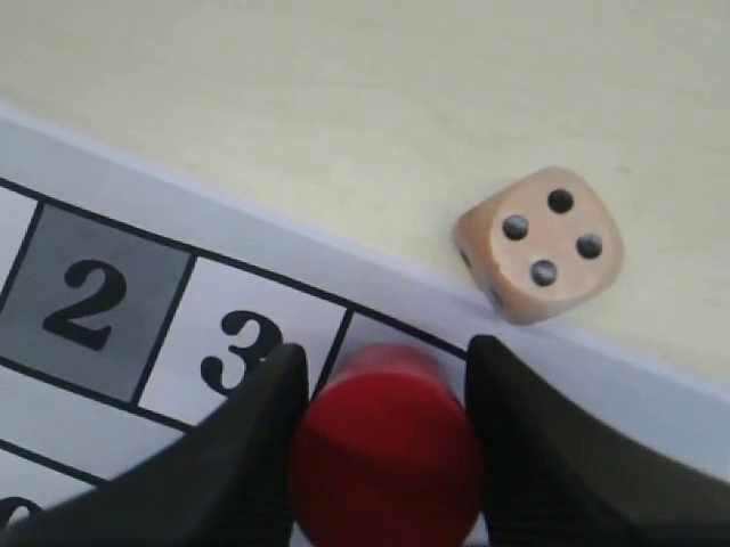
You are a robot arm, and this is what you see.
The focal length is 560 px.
How far into the scene is the spot at (x=645, y=396), counting from the camera in cm? Return JSON.
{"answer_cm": 14.5}
I'm wondering how far the spot at (x=138, y=320) is from the spot at (x=73, y=260). I need it in cm. Return JSON.
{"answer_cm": 2.5}
i need the depth for the spot at (x=95, y=438)
I need it in cm. Return JSON.
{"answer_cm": 15.4}
What's the z-distance of the spot at (x=550, y=231) from the camera in cm? Return JSON.
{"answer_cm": 12.1}
How far off is the spot at (x=584, y=233) from whoever took this picture in cm? Return JSON.
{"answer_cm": 12.1}
Compute the depth of the spot at (x=405, y=154) in camera coordinates. I need it in cm. Return JSON.
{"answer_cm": 15.4}
